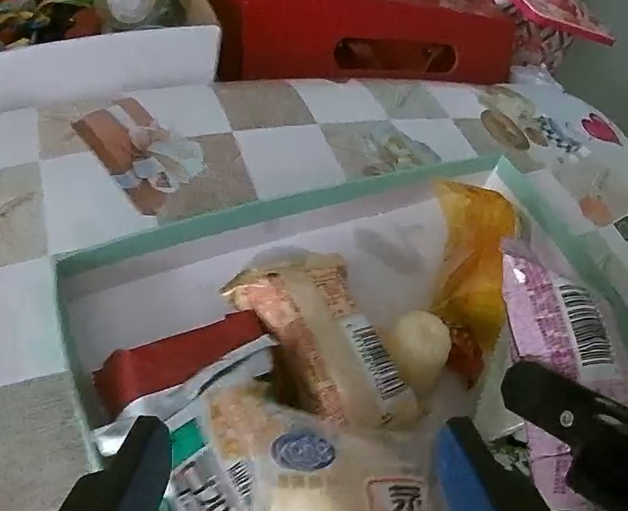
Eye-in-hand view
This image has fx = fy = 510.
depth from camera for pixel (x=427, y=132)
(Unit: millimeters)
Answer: approx. 380 mm
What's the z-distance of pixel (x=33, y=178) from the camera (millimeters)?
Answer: approx. 262 mm
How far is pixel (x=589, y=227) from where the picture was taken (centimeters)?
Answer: approx. 35.6 cm
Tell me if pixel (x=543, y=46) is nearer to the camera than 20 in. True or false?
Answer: false
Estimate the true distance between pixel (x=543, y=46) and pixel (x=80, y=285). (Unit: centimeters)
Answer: approx. 68.8 cm
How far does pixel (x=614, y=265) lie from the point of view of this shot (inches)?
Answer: approx. 13.2 in
